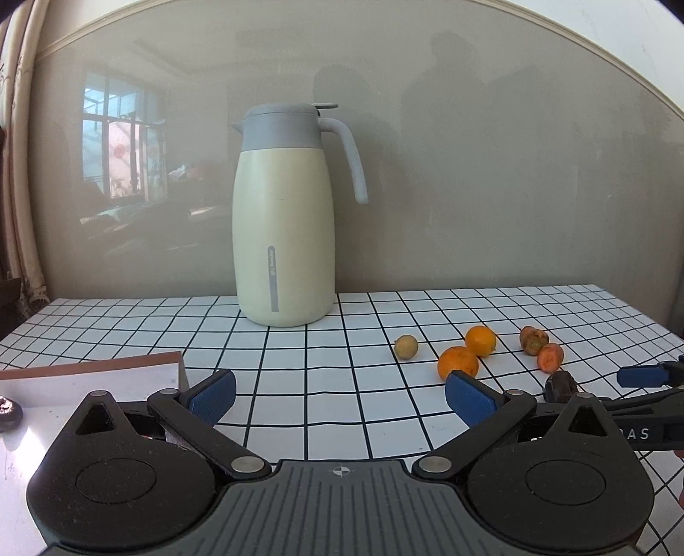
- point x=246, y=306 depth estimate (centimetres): 39
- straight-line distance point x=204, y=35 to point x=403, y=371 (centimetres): 57
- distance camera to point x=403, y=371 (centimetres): 31
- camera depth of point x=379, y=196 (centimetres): 48
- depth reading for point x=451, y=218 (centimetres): 50
